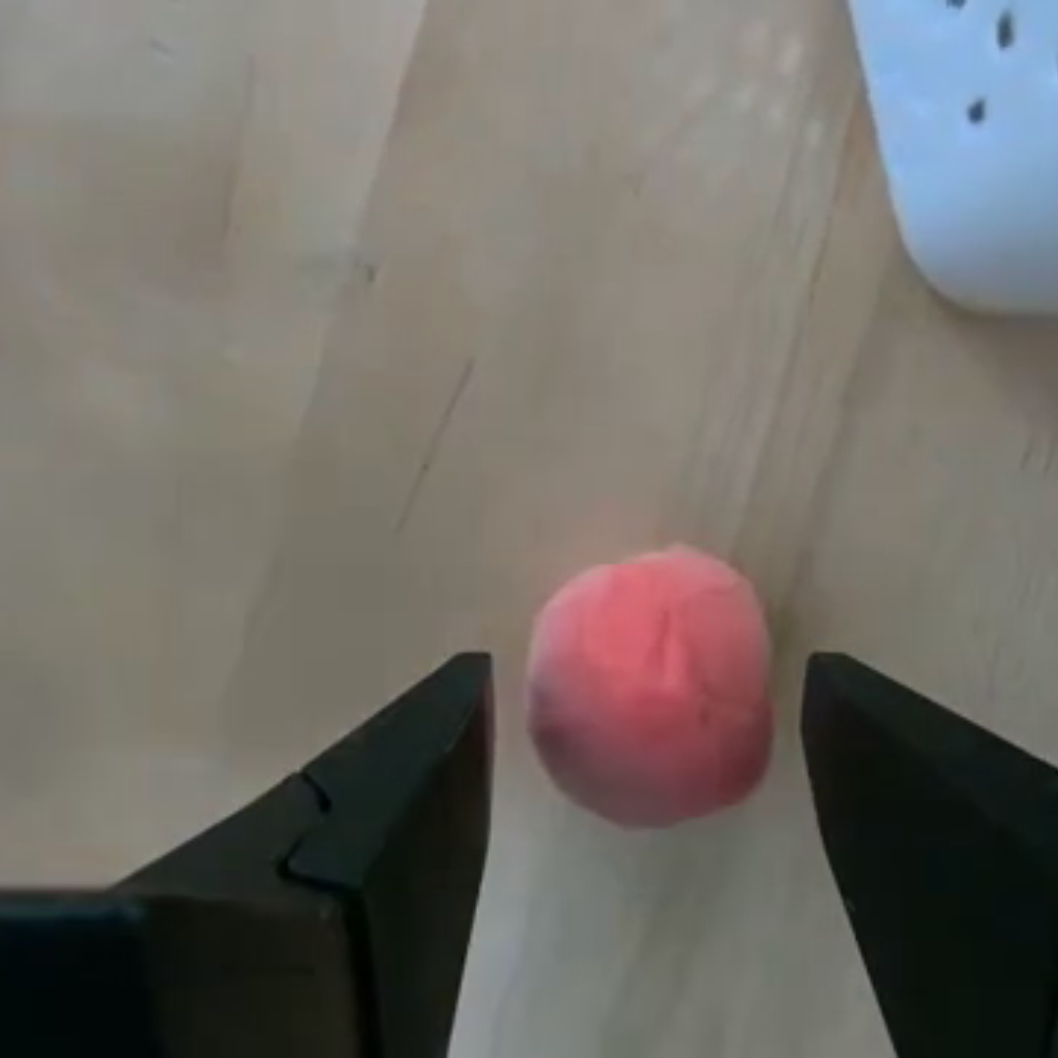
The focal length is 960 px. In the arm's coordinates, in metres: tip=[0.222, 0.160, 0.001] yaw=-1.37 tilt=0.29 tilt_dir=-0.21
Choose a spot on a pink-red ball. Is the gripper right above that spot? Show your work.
Pink-red ball: at (648, 683)
Spot straight below the gripper: (667, 703)
Gap right in the image ≈ -0.003 m
Gap up in the image ≈ 0.003 m
Image right, in the arm's axes = (cos(yaw), sin(yaw)) = (cos(-1.37), sin(-1.37)) = (0.199, -0.980)
Image up, in the arm's axes = (-sin(yaw), cos(yaw)) = (0.980, 0.199)
Move = gap right × image right + gap up × image up = -0.003 × (0.199, -0.980) + 0.003 × (0.980, 0.199) = (0.002, 0.004) m
Target = tip + move = (0.222, 0.160) + (0.002, 0.004) = (0.224, 0.164) m
Length of the move = √(0.002² + 0.004²) = 0.004 m
Lined up (within 0.02 m)? 0.004 < 0.02, so yes
